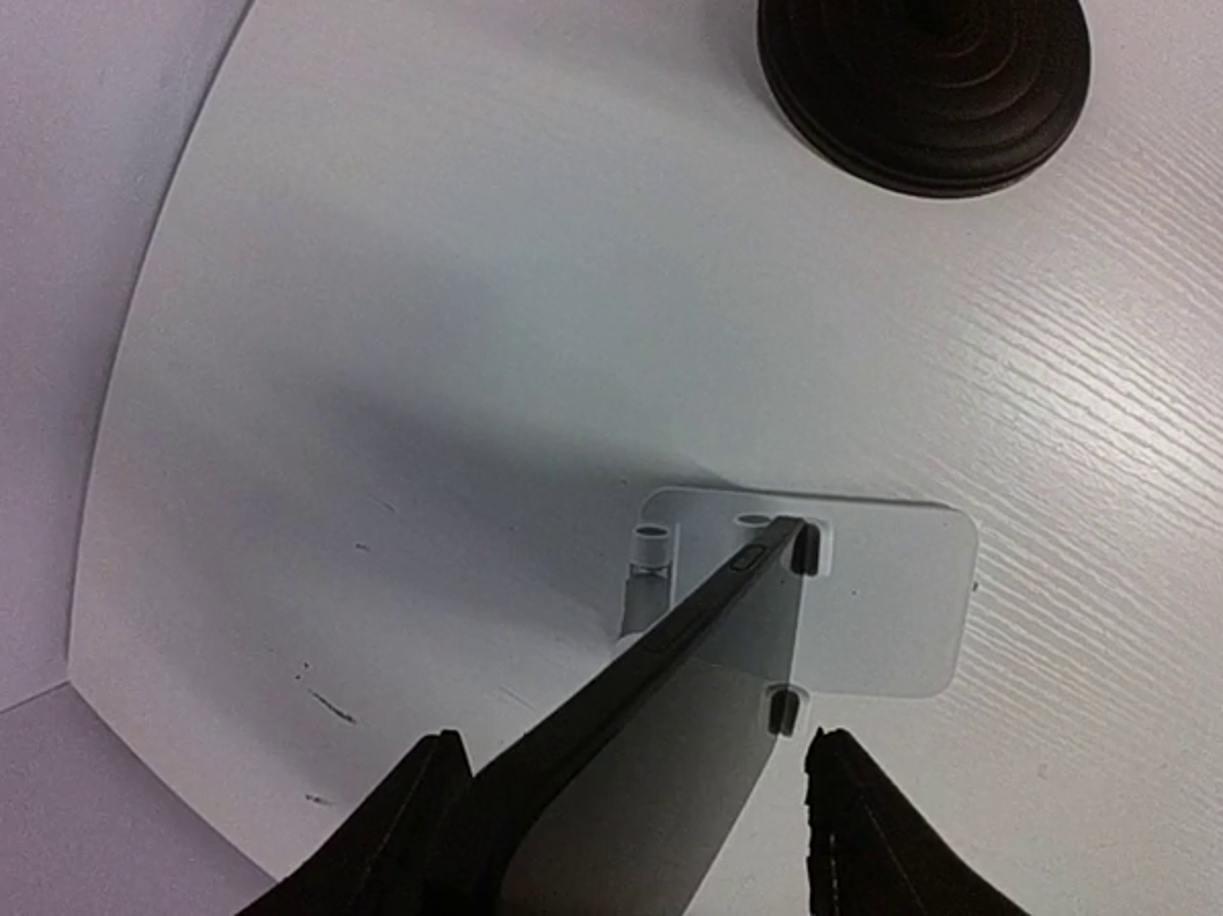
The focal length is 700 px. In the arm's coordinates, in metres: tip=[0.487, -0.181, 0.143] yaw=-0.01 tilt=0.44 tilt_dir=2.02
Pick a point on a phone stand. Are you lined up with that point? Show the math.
Phone stand: pixel (900, 589)
Going straight down, the gripper lands at: (633, 773)
Offset right in the image ≈ 0.059 m
Offset up in the image ≈ -0.009 m, after correcting for the viewing angle (in raw pixels, the point is above the landing spot)
Image right, in the arm's axes = (cos(yaw), sin(yaw)) = (cos(-0.01), sin(-0.01)) = (1.000, -0.010)
Image up, in the arm's axes = (-sin(yaw), cos(yaw)) = (0.010, 1.000)
Move = offset right × image right + offset up × image up = 0.059 × (1.000, -0.010) + (-0.009) × (0.010, 1.000) = (0.059, -0.010) m
New position = tip + move = (0.487, -0.181) + (0.059, -0.010) = (0.546, -0.191) m
Length of the move = √(0.059² + (-0.010)²) = 0.060 m
Lined up (within 0.02 m)? 0.060 ≥ 0.02, so no
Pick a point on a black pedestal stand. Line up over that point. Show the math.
Black pedestal stand: pixel (925, 58)
Going straight down, the gripper lands at: (633, 773)
Offset right in the image ≈ 0.067 m
Offset up in the image ≈ 0.157 m
Image right, in the arm's axes = (cos(yaw), sin(yaw)) = (cos(-0.01), sin(-0.01)) = (1.000, -0.010)
Image up, in the arm's axes = (-sin(yaw), cos(yaw)) = (0.010, 1.000)
Move = offset right × image right + offset up × image up = 0.067 × (1.000, -0.010) + 0.157 × (0.010, 1.000) = (0.069, 0.156) m
New position = tip + move = (0.487, -0.181) + (0.069, 0.156) = (0.556, -0.025) m
Length of the move = √(0.069² + 0.156²) = 0.171 m
Lined up already (within 0.02 m)? 0.171 ≥ 0.02, so no
